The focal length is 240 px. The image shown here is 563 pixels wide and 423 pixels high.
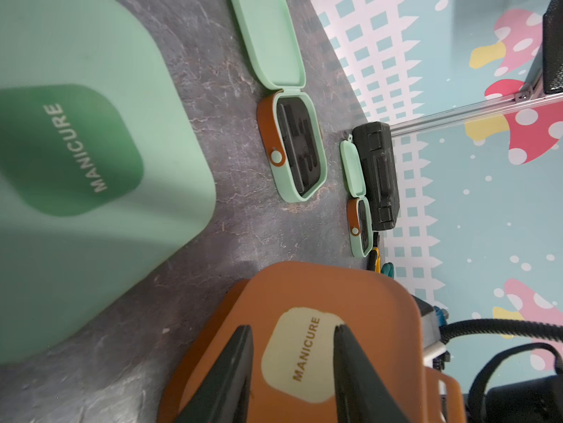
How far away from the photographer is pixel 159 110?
0.116m

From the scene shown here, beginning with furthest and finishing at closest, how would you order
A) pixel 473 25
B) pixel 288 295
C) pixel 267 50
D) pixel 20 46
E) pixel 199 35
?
pixel 473 25 → pixel 267 50 → pixel 199 35 → pixel 288 295 → pixel 20 46

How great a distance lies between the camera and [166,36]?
0.498 ft

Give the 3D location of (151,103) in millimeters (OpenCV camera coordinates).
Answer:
(-61, -48, 113)

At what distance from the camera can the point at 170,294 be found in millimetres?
140

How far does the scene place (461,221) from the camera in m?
0.686

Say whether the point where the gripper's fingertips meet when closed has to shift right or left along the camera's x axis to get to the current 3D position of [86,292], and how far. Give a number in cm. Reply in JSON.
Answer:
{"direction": "left", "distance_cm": 7.2}

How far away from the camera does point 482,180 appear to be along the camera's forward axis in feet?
2.206

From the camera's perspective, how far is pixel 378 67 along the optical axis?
571 millimetres

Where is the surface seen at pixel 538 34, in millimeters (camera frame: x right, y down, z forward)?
(554, -357, 474)

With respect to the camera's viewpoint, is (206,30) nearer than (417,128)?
Yes

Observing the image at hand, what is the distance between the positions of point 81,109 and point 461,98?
890mm

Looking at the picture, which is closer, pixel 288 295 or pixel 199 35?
pixel 288 295

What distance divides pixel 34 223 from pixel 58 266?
0.014 metres

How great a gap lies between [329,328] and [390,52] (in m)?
0.616

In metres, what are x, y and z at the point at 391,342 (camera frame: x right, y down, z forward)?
(0.051, 0.056, 0.108)

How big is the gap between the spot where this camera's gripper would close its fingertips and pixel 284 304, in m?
0.041

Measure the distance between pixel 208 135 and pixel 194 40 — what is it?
0.064m

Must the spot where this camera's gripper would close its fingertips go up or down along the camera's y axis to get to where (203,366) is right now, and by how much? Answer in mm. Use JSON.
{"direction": "down", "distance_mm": 24}

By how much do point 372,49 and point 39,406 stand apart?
2.187 feet

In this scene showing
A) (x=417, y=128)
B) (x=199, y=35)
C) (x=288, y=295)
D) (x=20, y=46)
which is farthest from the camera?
(x=417, y=128)

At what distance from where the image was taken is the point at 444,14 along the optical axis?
0.444 meters

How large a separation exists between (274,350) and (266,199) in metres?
0.135

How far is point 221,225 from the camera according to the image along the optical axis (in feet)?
0.582

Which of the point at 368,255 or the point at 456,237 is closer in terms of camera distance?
the point at 368,255

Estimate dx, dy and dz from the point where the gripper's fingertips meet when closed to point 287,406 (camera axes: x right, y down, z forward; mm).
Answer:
(-1, 26, 1)

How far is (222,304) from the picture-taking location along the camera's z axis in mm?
169
